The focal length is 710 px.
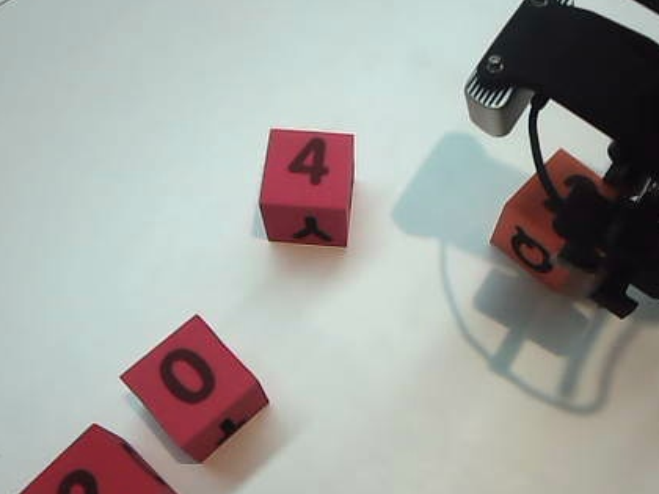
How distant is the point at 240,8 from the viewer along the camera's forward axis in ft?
1.731

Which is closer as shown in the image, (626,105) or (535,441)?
(626,105)

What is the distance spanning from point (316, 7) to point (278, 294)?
223 millimetres

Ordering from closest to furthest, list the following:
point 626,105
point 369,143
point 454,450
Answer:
point 626,105, point 454,450, point 369,143

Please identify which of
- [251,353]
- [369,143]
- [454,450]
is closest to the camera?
[454,450]

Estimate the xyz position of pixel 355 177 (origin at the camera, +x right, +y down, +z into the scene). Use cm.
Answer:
(1.7, -4.5, 46.7)

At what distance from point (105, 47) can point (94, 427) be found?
0.931 feet

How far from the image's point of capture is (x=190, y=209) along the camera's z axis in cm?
46.0

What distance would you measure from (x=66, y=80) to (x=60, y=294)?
0.158 metres

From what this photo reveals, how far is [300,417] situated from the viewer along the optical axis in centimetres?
40.1

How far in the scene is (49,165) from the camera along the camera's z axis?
1.562 feet

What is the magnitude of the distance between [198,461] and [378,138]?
23.5 centimetres

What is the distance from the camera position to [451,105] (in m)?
0.488

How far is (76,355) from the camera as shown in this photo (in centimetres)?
42.1

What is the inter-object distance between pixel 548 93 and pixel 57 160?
1.045ft

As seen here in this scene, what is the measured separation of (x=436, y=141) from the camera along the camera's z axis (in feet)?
1.561

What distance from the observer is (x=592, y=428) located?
393 mm

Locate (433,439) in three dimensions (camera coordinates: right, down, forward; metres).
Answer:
(0.059, 0.108, 0.393)

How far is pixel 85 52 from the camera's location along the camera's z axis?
0.514 m

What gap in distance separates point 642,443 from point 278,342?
214 mm

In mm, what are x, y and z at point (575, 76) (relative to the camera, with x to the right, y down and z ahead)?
(107, -74, 311)

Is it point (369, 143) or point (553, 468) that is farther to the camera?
point (369, 143)

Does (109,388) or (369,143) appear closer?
(109,388)
